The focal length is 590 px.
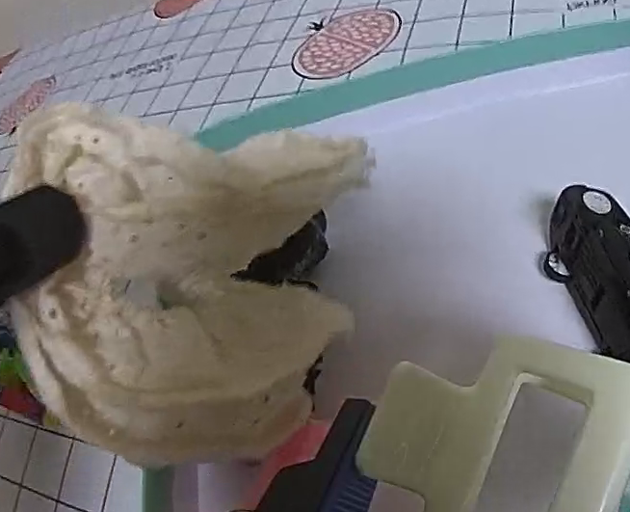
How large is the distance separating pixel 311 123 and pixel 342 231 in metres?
0.060

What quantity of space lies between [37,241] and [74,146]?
25 millimetres

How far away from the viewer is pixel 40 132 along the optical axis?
0.133m

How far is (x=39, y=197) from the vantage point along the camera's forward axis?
0.123 metres

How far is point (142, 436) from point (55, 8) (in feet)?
1.912

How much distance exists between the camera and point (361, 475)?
4.26 inches

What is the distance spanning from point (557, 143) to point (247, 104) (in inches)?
7.19

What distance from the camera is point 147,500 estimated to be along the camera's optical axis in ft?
0.590

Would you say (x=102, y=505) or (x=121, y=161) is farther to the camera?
(x=102, y=505)

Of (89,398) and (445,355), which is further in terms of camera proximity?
(445,355)

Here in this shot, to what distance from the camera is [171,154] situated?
0.136m

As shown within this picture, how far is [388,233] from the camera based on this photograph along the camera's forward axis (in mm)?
238

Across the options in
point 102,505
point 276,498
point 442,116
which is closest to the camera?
point 276,498

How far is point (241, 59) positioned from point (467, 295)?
24.5 centimetres

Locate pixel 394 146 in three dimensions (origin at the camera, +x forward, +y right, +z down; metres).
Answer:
(0.267, 0.035, -0.050)

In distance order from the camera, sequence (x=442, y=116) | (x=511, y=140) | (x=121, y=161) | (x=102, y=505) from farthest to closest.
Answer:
(x=442, y=116)
(x=511, y=140)
(x=102, y=505)
(x=121, y=161)

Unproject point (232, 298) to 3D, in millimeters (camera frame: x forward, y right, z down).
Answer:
(154, -22, 11)

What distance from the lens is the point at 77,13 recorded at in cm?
56.7

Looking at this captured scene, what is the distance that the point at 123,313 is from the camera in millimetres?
134

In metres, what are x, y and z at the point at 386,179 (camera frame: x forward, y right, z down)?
(0.257, 0.031, -0.033)

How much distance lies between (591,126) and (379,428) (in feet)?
0.609

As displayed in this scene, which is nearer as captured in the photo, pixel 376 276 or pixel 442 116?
pixel 376 276

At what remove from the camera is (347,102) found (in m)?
0.269
